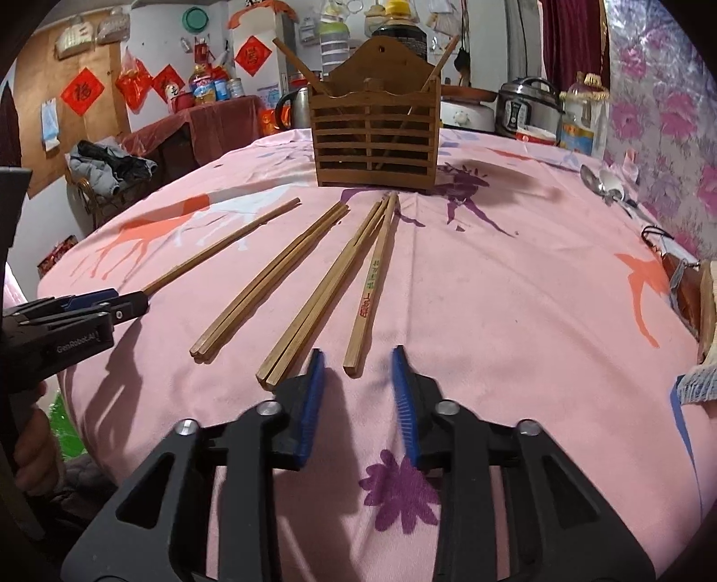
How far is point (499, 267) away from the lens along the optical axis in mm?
178

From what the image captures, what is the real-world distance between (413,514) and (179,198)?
48.9 cm

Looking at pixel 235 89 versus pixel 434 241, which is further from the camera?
pixel 235 89

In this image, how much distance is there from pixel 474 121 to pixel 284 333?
927mm

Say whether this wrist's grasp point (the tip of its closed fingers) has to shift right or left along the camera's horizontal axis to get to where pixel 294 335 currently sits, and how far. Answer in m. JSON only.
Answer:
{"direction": "left", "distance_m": 0.035}

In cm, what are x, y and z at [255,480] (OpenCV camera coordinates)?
(-2.3, 4.3, 4.6)

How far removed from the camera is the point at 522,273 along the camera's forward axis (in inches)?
6.73

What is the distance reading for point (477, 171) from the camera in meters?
0.35

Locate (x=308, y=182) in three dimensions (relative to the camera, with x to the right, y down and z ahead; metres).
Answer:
(-0.068, -0.138, 0.344)

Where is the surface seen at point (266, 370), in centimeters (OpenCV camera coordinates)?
(-4.4, 4.0, 12.3)

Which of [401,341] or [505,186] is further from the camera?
[505,186]

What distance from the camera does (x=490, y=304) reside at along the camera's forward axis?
151mm

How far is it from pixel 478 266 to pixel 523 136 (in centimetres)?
64.8

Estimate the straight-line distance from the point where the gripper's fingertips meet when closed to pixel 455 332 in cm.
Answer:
5.2

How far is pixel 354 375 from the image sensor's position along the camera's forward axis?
4.85 inches

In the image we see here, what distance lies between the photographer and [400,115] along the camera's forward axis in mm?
248

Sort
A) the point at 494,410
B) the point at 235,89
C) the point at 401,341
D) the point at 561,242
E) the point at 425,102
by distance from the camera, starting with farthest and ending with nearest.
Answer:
1. the point at 235,89
2. the point at 425,102
3. the point at 561,242
4. the point at 401,341
5. the point at 494,410

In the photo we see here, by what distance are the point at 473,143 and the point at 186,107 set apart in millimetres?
1762

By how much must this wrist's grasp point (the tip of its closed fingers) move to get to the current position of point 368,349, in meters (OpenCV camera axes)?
(0.003, -0.005, 0.006)

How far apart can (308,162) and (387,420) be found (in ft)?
1.36

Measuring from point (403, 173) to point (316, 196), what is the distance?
10.1 cm

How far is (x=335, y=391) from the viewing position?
11.7 centimetres

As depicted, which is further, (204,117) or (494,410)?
(204,117)

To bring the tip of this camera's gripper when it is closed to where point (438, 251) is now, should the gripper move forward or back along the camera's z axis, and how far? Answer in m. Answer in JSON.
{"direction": "forward", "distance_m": 0.068}

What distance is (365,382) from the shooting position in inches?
4.72

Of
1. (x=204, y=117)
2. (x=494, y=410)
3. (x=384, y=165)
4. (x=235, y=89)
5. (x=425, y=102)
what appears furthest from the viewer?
(x=235, y=89)

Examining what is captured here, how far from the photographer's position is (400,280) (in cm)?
17.5
